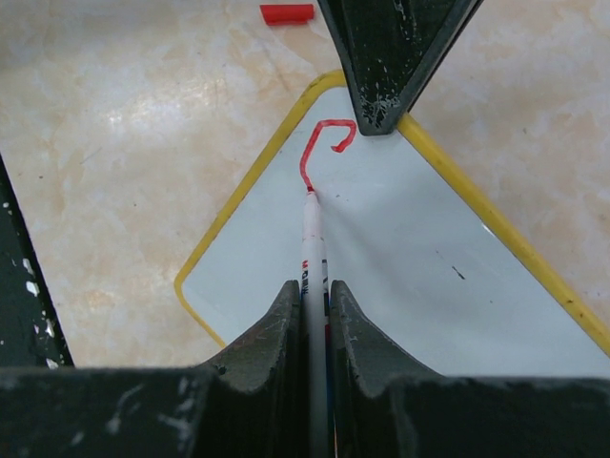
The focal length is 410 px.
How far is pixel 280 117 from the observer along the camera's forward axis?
0.328m

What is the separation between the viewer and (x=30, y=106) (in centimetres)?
31.9

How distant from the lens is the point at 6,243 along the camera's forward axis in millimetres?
310

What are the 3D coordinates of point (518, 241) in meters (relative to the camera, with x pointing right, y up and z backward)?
(0.077, -0.005, -0.143)

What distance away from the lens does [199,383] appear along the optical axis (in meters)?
0.033

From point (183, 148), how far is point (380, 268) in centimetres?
20.1

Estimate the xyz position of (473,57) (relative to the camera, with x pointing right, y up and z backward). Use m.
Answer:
(0.142, 0.145, -0.339)

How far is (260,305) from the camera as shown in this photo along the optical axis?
0.244 metres

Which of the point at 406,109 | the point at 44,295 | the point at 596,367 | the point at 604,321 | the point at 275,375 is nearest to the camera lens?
the point at 275,375

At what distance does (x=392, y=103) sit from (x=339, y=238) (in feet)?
0.236

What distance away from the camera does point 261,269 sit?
0.744ft

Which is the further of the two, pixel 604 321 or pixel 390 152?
pixel 604 321

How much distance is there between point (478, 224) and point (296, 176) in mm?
80

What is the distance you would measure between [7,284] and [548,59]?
466 millimetres

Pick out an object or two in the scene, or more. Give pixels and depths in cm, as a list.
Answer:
- whiteboard (383, 258): 18.5 cm

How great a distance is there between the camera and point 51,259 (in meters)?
0.312

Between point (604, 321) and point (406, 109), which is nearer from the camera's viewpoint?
point (406, 109)

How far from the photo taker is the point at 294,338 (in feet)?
0.306
